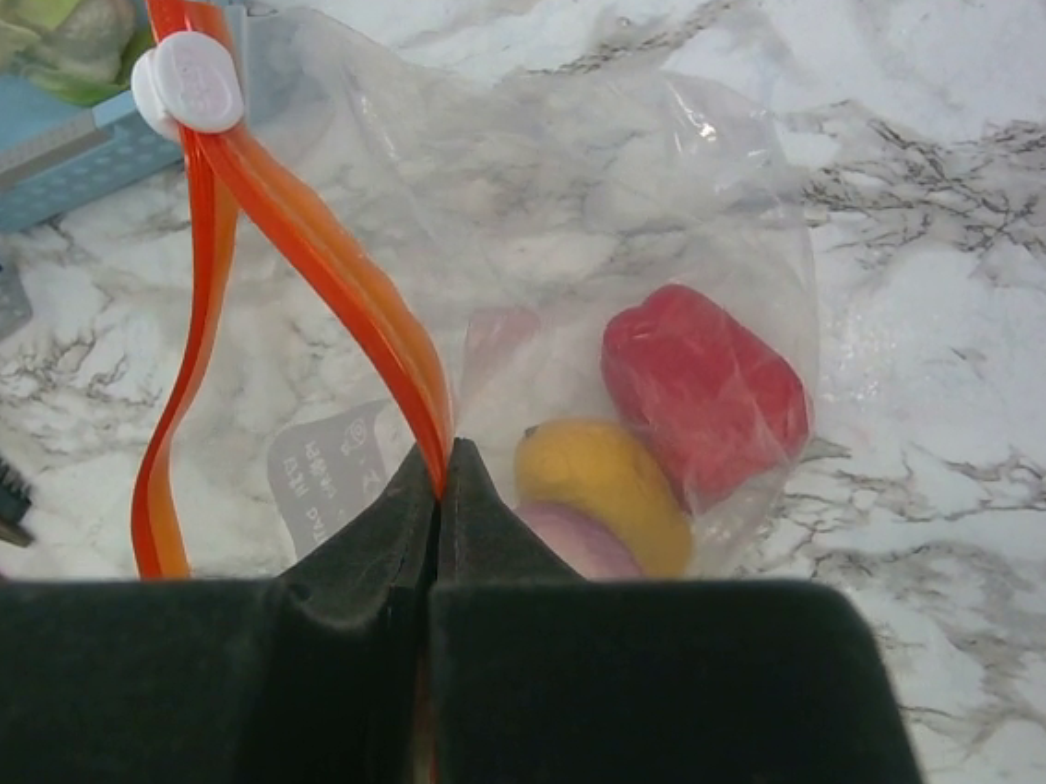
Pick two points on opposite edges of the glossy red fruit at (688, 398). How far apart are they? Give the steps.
True size ~ 6.6 cm
Edge pixels: (640, 433), (765, 345)
Size in pixels = sqrt((765 - 640)**2 + (433 - 345)**2) = 153 px
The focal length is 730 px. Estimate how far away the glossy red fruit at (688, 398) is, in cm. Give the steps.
Distance = focal length * true size / size in pixels = 730 * 6.6 / 153 = 31.5 cm
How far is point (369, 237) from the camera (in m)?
0.387
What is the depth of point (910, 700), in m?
0.319
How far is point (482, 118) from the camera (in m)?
0.379
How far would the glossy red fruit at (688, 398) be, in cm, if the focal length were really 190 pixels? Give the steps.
Distance = focal length * true size / size in pixels = 190 * 6.6 / 153 = 8.2 cm
